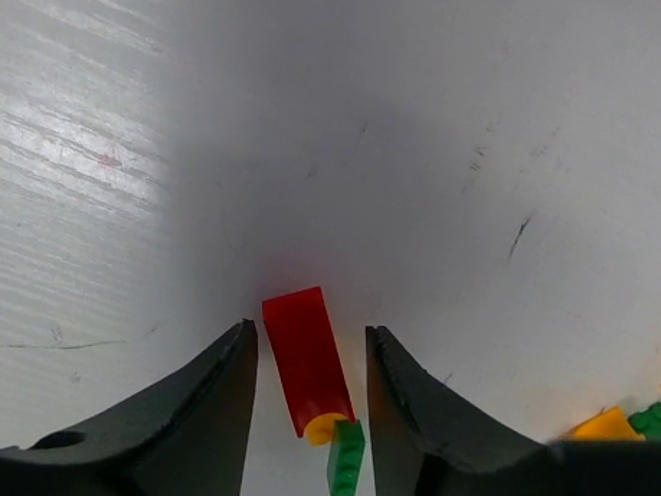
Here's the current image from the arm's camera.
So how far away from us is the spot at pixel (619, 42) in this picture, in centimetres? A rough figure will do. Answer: Around 14 centimetres.
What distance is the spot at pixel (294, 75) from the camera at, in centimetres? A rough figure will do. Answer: Around 13 centimetres.
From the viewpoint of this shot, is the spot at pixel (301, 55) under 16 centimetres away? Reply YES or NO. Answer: YES.
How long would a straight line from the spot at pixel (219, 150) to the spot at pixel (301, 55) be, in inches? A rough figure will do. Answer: Around 1 inch.
